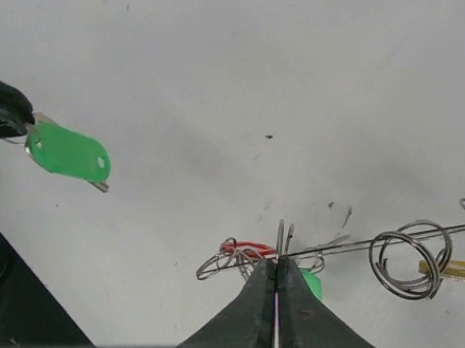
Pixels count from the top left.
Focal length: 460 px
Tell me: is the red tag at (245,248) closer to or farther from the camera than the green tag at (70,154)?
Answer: Farther
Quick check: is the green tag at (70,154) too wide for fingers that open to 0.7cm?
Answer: Yes
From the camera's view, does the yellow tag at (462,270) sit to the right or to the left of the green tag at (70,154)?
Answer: Right
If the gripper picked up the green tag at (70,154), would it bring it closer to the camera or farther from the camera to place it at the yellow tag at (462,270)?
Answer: Farther
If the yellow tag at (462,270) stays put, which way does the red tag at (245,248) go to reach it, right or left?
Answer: Right
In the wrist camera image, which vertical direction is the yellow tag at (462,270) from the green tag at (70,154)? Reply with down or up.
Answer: Down
